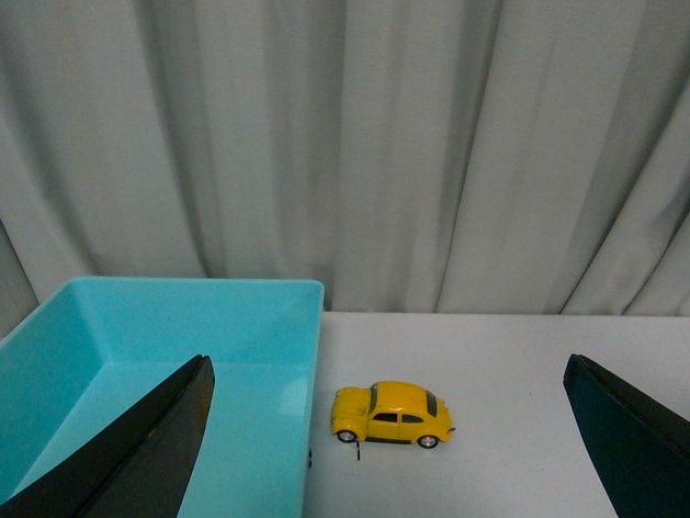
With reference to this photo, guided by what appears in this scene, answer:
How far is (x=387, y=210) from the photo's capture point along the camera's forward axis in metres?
0.456

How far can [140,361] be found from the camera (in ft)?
1.494

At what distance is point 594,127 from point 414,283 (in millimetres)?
239

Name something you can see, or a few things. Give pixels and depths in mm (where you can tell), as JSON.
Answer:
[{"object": "yellow beetle toy", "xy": [393, 414], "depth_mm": 362}, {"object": "pale bench", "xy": [519, 371], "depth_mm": 459}, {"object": "turquoise bin", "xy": [158, 327]}]

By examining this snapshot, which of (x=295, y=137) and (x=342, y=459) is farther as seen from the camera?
(x=295, y=137)

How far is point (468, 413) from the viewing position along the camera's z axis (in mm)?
410

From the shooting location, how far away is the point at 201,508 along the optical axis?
32.4cm

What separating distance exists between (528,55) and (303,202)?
244 mm

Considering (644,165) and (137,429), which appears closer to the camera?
(137,429)

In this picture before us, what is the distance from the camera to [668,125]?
40.4cm

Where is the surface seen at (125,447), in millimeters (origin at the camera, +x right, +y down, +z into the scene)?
(-35, 30, 69)

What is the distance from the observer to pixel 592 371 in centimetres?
9.1

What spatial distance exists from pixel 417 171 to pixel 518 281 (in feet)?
0.613

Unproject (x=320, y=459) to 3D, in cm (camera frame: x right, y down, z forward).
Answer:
(-2.0, 16.9, 36.5)

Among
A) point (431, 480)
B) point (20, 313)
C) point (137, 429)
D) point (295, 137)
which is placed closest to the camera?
point (137, 429)

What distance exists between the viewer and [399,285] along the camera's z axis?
0.520 m

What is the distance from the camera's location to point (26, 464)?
34.6 centimetres

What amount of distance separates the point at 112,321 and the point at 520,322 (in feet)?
1.493
